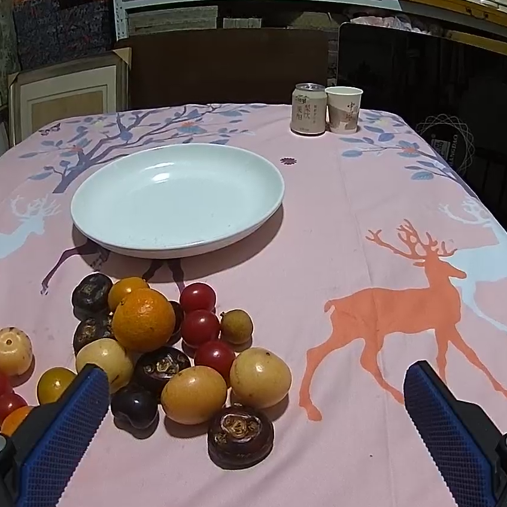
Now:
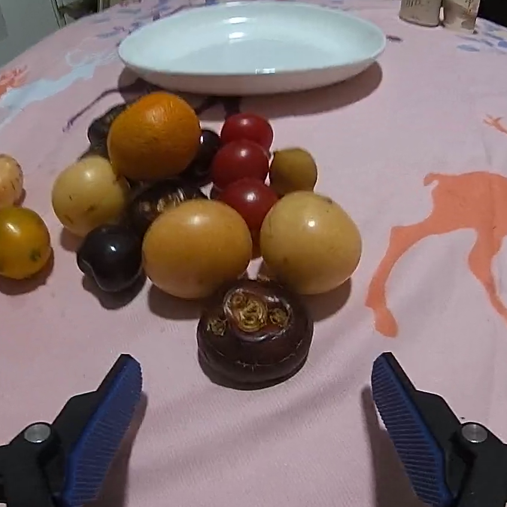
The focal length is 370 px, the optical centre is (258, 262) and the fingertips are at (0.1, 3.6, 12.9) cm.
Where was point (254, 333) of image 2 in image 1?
[243, 438]
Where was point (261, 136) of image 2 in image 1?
[209, 301]
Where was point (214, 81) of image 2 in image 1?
[162, 254]
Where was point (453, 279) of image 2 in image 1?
[352, 376]
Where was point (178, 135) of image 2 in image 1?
[164, 323]
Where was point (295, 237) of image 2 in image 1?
[254, 381]
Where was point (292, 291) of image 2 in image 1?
[255, 408]
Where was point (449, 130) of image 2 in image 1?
[339, 256]
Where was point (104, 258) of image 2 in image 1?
[132, 409]
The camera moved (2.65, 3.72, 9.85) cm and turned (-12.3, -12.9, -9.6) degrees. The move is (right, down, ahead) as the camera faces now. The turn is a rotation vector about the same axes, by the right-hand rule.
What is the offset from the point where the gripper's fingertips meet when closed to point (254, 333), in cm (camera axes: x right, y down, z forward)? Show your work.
Same point in image 1: (243, 438)
Lens distortion: too large to triangulate
Depth by eye: about 12.4 cm
Right of the camera = (x - centre x) * depth / focal length = (254 - 258) * 12.4 / 370 = -0.1 cm
Down from the camera = (y - centre y) * depth / focal length = (333 - 262) * 12.4 / 370 = 2.4 cm
Offset = (right, down, depth) - fingertips = (-0.1, 2.4, 12.4) - (0.1, 3.6, 12.9) = (-0.2, -1.2, -0.5) cm
Between the fingers? maybe
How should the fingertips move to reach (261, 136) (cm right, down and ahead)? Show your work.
Same point in image 1: (209, 301)
Lens distortion: small
Corrected for the turn = (209, 301) rotated by (12.3, 12.9, 9.6) degrees = (294, 220)
Shift in y = 220 - 136 = 84 px
Pixels from centre = 220 - 262 = -42 px
Depth = (focal length * move down - pixels from centre * move ahead) / shift = (370 * 3.72 - (-42) * 9.85) / 84 = (1376.4 - (-413.7)) / 84 = 1790.1 / 84 = 21.3 cm
Right of the camera: about 0.2 cm
Down from the camera: about -7.6 cm
Offset = (right, down, depth) - fingertips = (0.2, -7.6, 21.3) - (0.1, 3.6, 12.9) = (0.1, -11.2, 8.4) cm
Between the fingers? no
